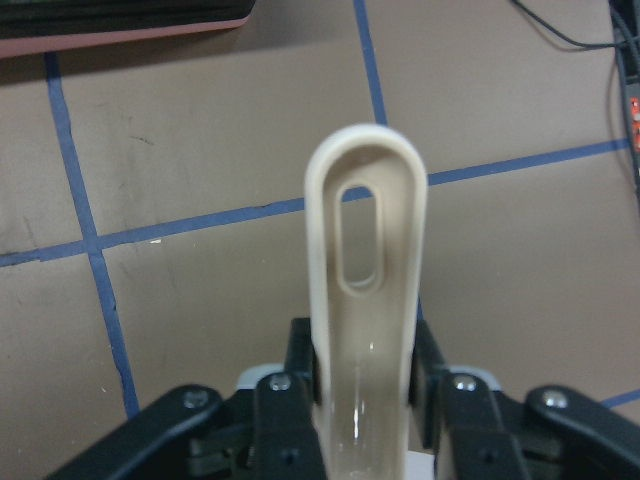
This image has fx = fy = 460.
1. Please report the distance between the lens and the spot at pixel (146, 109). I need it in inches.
about 13.8 in
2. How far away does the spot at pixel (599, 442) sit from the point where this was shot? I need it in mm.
about 92 mm
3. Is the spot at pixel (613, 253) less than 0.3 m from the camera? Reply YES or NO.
NO
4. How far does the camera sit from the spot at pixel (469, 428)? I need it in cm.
about 8.9 cm
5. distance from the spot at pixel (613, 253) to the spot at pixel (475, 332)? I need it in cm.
about 15.7 cm
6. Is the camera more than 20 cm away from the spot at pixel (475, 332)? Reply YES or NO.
YES
